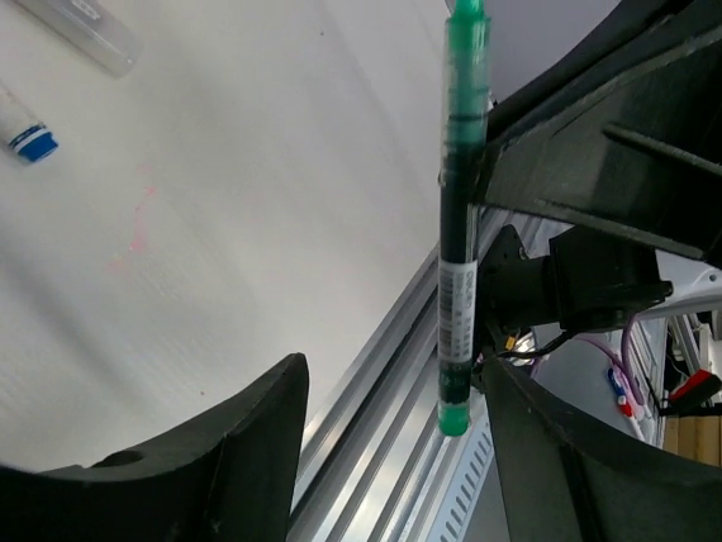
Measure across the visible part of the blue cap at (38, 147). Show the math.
Physical size ≈ 1.3 cm
Endpoints: (25, 158), (52, 138)
Apparent size = √((52 - 25)² + (158 - 138)²) = 34 px
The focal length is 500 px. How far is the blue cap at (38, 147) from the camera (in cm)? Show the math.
Distance from the camera = focal length × physical size / apparent size = 500 × 1.3 / 34 = 19.1 cm
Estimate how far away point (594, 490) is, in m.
0.065
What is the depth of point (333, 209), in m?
0.340
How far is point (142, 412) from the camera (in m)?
0.220
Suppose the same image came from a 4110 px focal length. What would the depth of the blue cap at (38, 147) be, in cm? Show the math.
Distance from the camera = focal length × physical size / apparent size = 4110 × 1.3 / 34 = 157.1 cm
